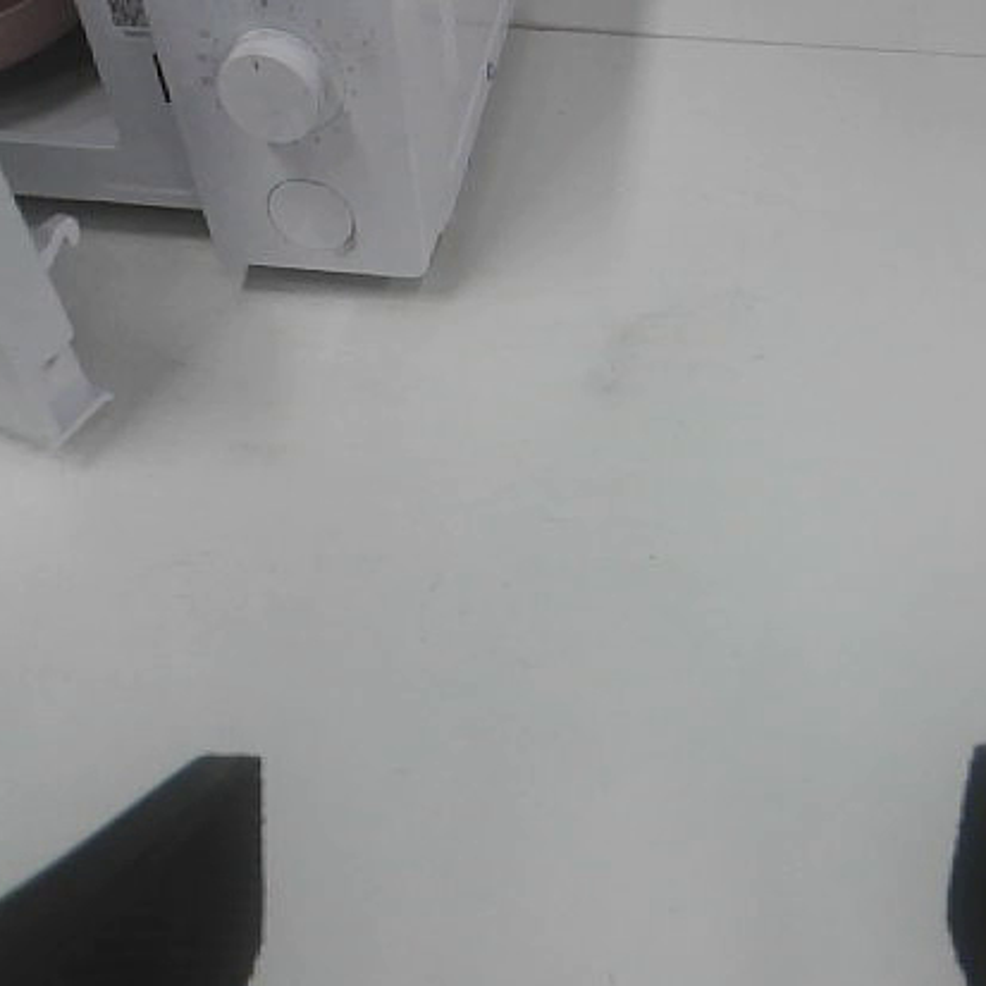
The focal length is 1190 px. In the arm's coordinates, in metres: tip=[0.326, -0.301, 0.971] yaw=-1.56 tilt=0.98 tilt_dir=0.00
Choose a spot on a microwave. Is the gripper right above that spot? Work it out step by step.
Microwave: pixel (349, 120)
Where the gripper would land: below the picture
Error right in the picture ≈ -0.091 m
Error up in the picture ≈ 0.350 m
Picture right, in the arm's axes = (cos(yaw), sin(yaw)) = (cos(-1.56), sin(-1.56)) = (0.011, -1.000)
Picture up, in the arm's axes = (-sin(yaw), cos(yaw)) = (1.000, 0.011)
Move = error right × picture right + error up × picture up = -0.091 × (0.011, -1.000) + 0.350 × (1.000, 0.011) = (0.349, 0.095) m
New position = tip + move = (0.326, -0.301) + (0.349, 0.095) = (0.675, -0.206) m
Distance to move = √(0.349² + 0.095²) = 0.362 m
Lined up (within 0.02 m)? 0.362 ≥ 0.02, so no
